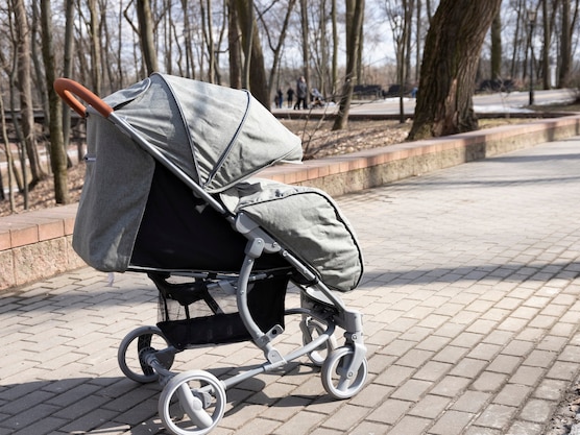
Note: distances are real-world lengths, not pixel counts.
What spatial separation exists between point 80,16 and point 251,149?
91.3 ft

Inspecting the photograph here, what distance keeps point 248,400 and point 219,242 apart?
83 cm

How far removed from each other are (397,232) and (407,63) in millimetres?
32236

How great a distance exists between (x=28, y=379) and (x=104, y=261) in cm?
129

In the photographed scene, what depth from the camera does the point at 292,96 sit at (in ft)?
183

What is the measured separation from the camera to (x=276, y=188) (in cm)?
359

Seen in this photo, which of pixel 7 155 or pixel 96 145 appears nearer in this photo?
pixel 96 145

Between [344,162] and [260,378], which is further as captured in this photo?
[344,162]

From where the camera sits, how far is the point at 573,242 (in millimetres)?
7135

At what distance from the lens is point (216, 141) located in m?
3.34

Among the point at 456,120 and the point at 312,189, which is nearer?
the point at 312,189

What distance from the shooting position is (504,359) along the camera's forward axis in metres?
4.25

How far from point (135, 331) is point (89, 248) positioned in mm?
809

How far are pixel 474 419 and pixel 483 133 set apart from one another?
11.3 metres

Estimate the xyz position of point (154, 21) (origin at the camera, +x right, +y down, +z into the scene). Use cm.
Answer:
(-576, -837, 3527)

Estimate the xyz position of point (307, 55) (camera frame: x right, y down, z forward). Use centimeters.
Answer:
(88, -830, 4240)

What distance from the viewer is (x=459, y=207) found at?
9.23 m

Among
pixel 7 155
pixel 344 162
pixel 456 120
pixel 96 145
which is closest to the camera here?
pixel 96 145

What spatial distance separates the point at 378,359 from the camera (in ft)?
14.2

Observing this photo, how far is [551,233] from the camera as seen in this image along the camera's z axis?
7593 mm

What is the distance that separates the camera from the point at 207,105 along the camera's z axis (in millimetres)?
3402

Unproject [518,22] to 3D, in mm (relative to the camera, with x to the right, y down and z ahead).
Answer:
(17399, -14823, 62716)

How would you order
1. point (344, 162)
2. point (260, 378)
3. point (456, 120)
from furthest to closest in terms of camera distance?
point (456, 120), point (344, 162), point (260, 378)
